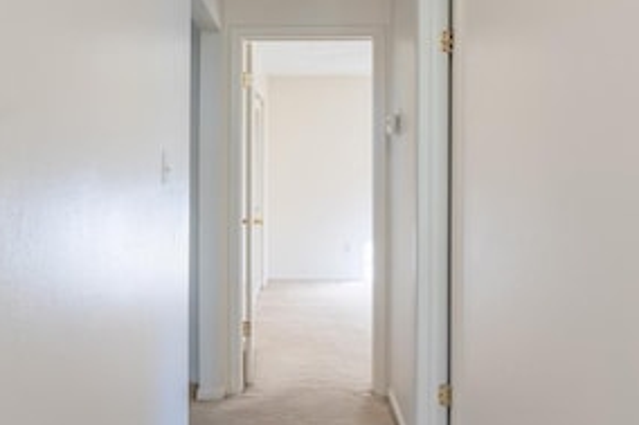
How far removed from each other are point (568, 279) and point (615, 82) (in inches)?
14.3

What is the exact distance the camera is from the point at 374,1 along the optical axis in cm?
327

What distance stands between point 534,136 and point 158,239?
4.00ft

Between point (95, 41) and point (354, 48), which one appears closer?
point (95, 41)

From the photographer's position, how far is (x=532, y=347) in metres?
1.29

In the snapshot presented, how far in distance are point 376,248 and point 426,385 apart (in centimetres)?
94

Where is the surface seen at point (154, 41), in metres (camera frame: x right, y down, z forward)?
(-0.51, -0.53, 1.82)

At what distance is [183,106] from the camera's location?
2264 millimetres

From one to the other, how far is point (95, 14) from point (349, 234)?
6.13m

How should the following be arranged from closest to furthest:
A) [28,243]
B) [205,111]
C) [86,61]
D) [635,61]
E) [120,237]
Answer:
[635,61], [28,243], [86,61], [120,237], [205,111]

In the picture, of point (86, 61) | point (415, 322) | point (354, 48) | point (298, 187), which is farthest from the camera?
point (298, 187)

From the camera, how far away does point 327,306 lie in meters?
5.83

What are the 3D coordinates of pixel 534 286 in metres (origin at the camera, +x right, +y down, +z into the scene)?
(0.43, 0.15, 1.27)

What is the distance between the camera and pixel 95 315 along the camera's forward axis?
4.48 feet

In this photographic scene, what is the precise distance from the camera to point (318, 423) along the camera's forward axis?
3126 mm

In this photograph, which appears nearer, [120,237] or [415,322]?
[120,237]

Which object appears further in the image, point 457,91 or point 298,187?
point 298,187

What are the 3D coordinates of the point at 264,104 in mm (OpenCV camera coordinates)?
(-597, -1168, 6423)

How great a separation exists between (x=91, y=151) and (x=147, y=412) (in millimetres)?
890

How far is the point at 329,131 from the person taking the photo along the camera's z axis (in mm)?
7173

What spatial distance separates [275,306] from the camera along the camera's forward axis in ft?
19.0

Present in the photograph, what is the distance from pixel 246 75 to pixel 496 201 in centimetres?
217

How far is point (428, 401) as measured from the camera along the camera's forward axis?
2.62 meters
